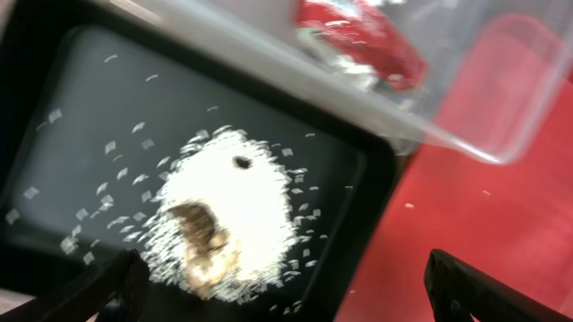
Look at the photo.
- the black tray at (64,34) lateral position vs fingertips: 151 millimetres to the left
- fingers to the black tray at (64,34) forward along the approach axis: 143 millimetres
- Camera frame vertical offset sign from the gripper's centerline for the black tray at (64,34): Up
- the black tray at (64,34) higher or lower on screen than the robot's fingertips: Higher
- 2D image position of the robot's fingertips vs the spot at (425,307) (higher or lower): Higher
